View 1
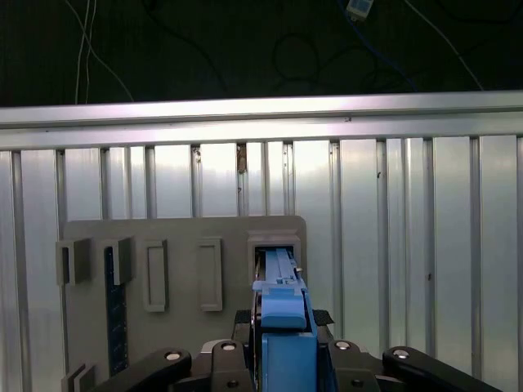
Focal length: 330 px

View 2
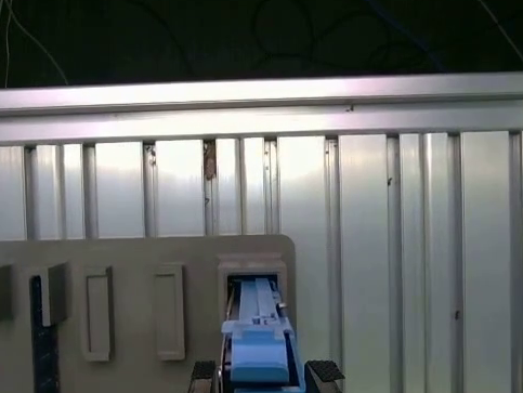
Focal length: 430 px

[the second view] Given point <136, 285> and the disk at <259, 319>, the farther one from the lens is point <136, 285>.
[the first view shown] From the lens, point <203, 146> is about 0.276 metres away.
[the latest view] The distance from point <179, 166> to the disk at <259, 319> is 0.148 metres.
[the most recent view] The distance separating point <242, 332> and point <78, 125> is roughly 0.201 metres.
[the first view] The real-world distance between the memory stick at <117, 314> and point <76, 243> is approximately 0.066 metres.
